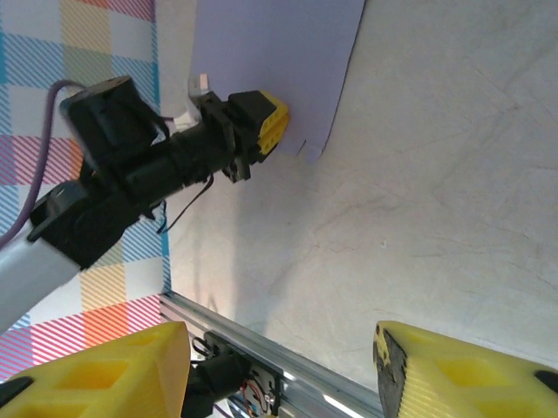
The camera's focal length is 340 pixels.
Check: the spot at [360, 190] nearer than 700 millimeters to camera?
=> yes
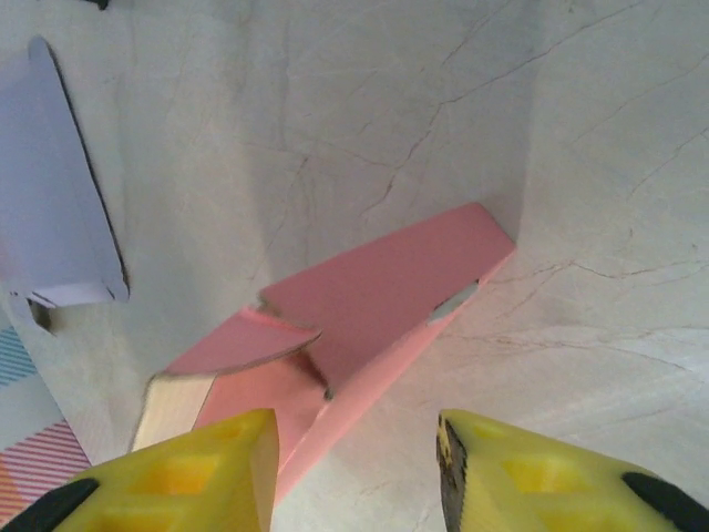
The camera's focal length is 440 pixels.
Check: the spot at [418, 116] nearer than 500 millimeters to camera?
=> yes
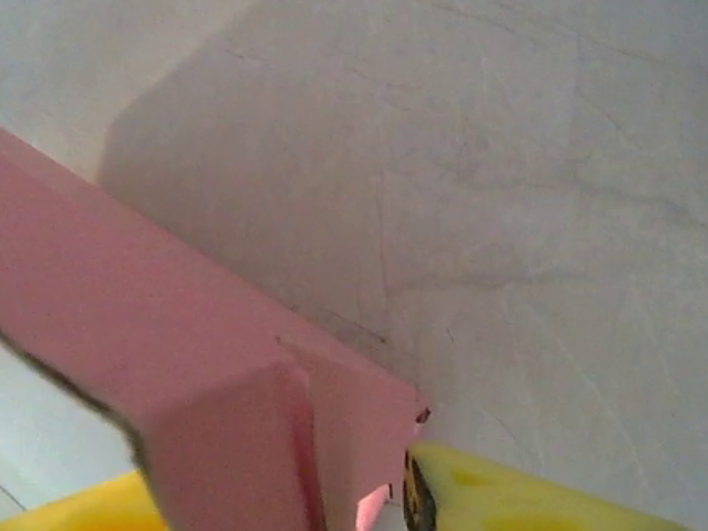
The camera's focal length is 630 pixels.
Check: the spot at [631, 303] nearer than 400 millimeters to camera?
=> yes
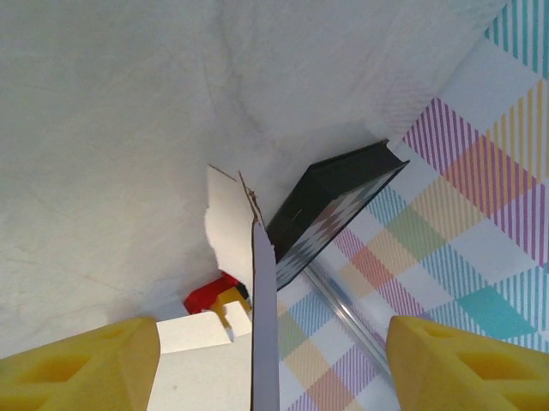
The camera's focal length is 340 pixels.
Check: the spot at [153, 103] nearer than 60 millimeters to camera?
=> no
